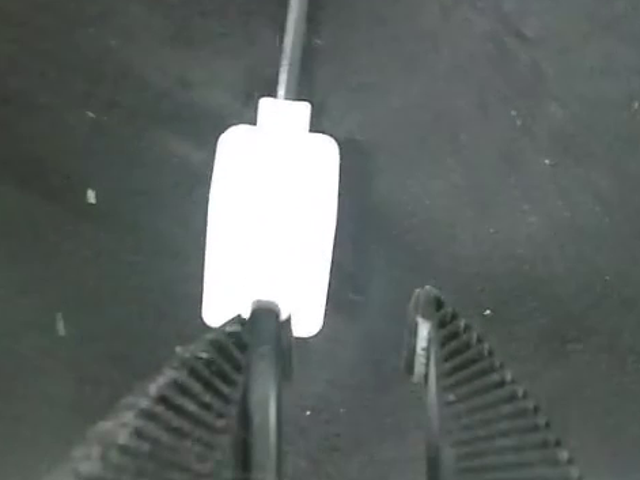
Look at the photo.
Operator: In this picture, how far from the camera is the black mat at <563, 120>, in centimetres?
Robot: approx. 15.5 cm
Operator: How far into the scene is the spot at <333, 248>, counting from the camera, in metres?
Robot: approx. 0.169 m
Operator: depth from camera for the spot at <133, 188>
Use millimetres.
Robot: approx. 164 mm
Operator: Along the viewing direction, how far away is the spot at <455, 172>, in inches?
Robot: approx. 6.3 in
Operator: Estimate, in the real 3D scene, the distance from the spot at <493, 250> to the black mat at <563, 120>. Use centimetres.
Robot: approx. 3.8 cm
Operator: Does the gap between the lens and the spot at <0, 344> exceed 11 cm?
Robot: yes
